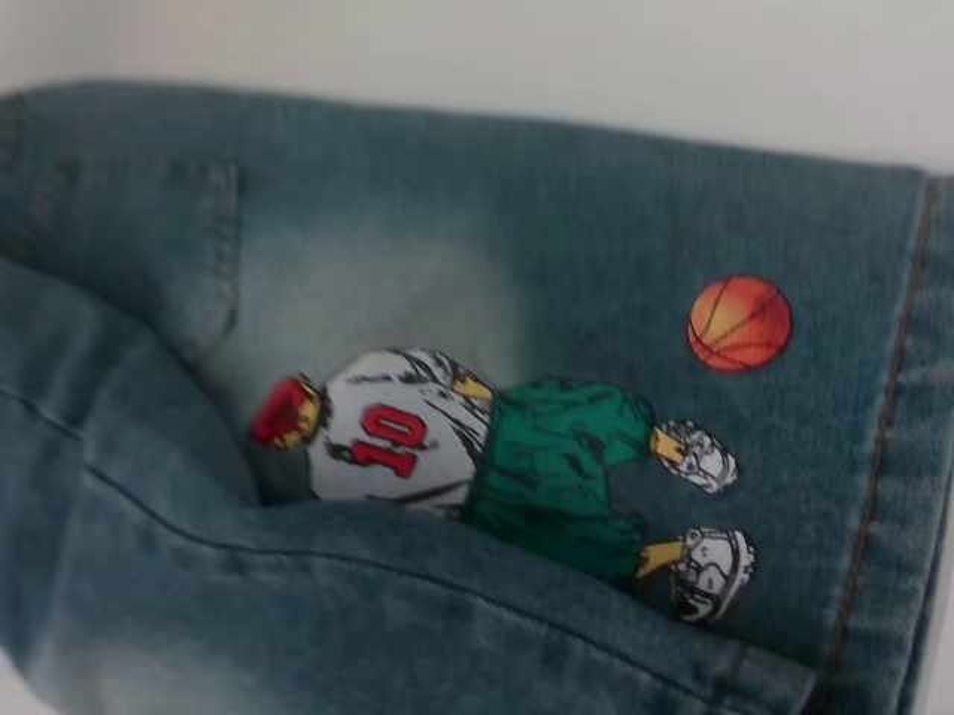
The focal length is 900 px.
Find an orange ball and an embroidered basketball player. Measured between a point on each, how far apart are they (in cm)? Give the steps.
Orange ball: at (741, 322), depth ≈ 24.5 cm
Embroidered basketball player: at (492, 464), depth ≈ 26.9 cm
Gap in the image plane ≈ 7.9 cm
Depth gap = 26.9 - 24.5 = 2.4 cm
Total distance = sqrt(gap in the image plane^2 + depth gap^2) = sqrt(7.9^2 + 2.4^2) = 8.3 cm
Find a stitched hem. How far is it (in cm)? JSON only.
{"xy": [895, 449], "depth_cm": 21.9}
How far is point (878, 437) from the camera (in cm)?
22.1
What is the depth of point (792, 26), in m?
0.267
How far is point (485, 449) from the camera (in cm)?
27.2
